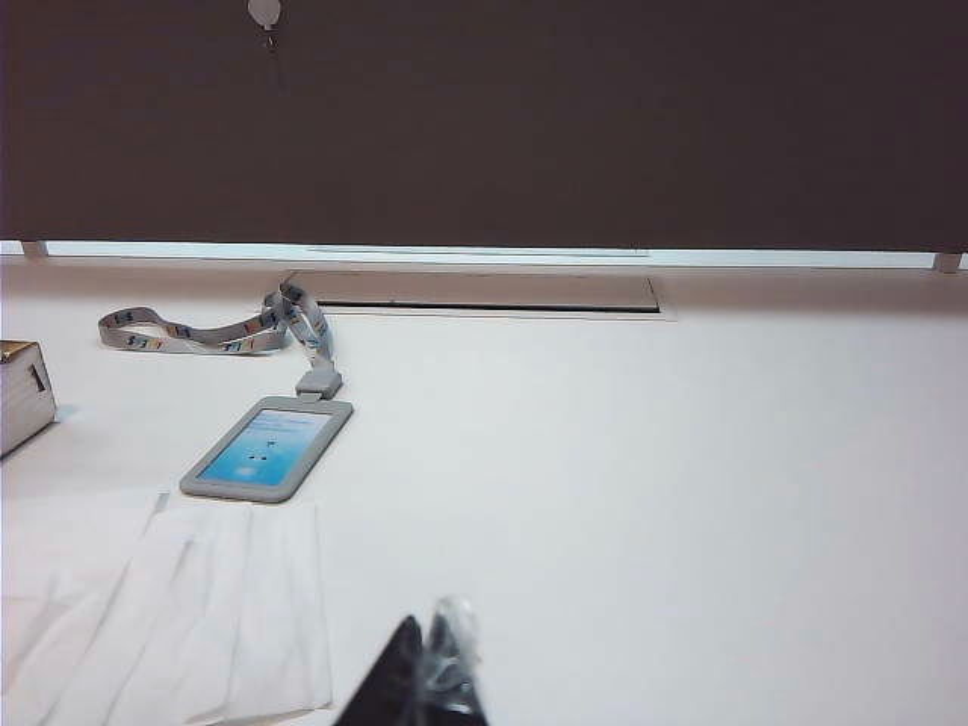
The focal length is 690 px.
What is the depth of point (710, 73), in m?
0.646
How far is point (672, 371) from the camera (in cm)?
52.5
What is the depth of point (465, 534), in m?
0.359
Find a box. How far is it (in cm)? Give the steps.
Location: (27, 412)
Opposite edges: (27, 342), (27, 437)
Apparent span = 437 − 342 = 95 px
True span ≈ 6.1 cm
Depth = focal length × true span ÷ apparent span = 690 × 6.1 ÷ 95 = 44.3 cm
